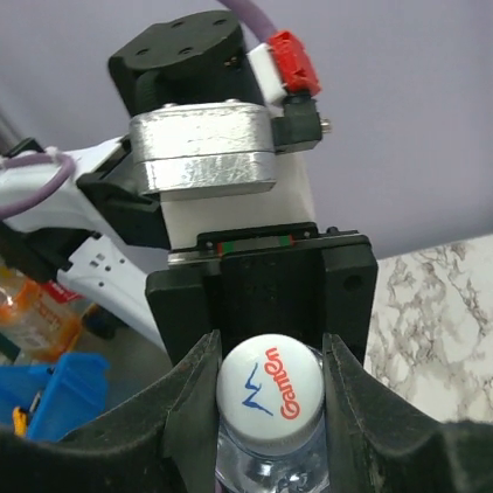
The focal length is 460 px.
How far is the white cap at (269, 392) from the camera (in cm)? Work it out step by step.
Physical size ≈ 3.2 cm
Edges: (269, 334), (269, 453)
Size in pixels = 453 - 334 = 119 px
Depth = focal length · physical size / size in pixels = 460 · 3.2 / 119 = 12.4 cm
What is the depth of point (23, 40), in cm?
55.8
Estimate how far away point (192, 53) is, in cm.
19.2
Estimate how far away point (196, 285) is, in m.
0.166
